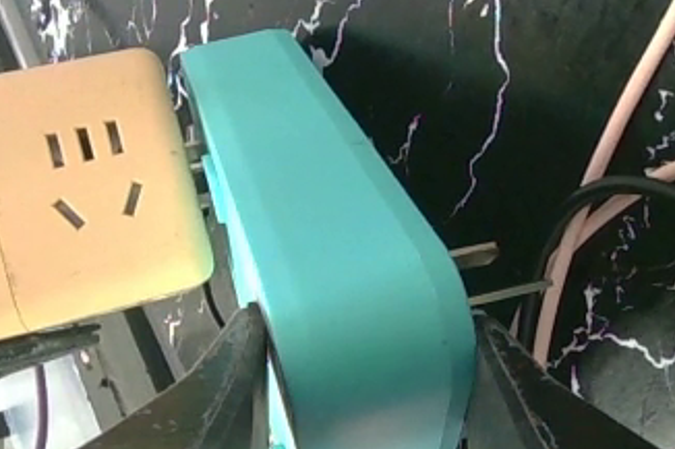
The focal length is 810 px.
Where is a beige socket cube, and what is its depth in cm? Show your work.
Location: (56, 216)
Edge pixels: (20, 72), (81, 317)
Size in pixels = sqrt((81 - 20)^2 + (317 - 72)^2) = 252 px
Real size: about 5.6 cm
Depth = focal length * real size / size in pixels = 810 * 5.6 / 252 = 18.0 cm
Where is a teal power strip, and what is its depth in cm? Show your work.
Location: (350, 278)
Edge pixels: (268, 321), (459, 276)
Size in pixels = sqrt((459 - 268)^2 + (321 - 276)^2) = 196 px
Real size: about 3.0 cm
Depth = focal length * real size / size in pixels = 810 * 3.0 / 196 = 12.4 cm
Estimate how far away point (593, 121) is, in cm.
15.2
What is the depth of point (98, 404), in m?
0.488
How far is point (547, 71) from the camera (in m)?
0.158
